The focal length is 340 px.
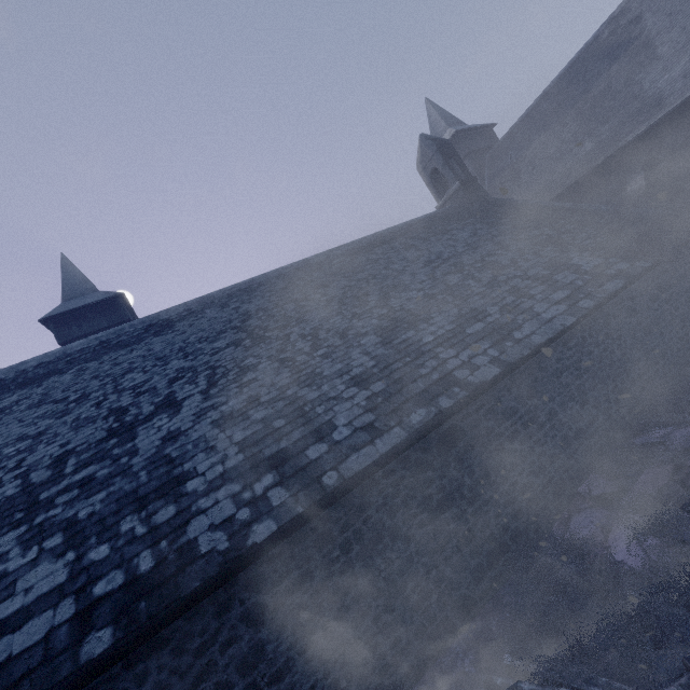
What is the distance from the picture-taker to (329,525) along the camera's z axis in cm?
508

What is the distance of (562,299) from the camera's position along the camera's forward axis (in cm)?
859

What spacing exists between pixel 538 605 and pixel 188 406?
6.83 meters

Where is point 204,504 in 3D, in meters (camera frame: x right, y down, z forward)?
(-2.11, 2.39, 5.18)

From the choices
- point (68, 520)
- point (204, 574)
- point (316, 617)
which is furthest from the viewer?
point (68, 520)

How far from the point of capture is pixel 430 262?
11508mm

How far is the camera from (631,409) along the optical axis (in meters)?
7.86

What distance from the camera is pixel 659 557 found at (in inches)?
171

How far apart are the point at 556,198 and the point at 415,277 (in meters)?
13.3

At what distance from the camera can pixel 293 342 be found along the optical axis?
8586mm

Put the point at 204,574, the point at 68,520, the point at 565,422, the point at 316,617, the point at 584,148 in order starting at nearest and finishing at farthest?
the point at 204,574, the point at 316,617, the point at 68,520, the point at 565,422, the point at 584,148

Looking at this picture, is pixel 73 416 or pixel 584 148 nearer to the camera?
pixel 73 416

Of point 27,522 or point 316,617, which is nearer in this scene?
point 316,617

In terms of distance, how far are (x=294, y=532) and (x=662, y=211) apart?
15.4m

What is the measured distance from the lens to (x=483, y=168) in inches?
976

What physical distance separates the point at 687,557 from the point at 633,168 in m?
17.5

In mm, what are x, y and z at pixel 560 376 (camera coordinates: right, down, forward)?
(4620, 683, 7410)

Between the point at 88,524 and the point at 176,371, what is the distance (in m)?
3.85

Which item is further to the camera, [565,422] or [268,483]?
[565,422]

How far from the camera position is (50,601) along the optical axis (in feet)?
14.2

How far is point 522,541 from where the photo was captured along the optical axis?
6.04 meters

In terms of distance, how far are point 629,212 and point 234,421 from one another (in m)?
15.0

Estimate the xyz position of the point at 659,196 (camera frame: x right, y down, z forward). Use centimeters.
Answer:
(1346, -635, 1477)
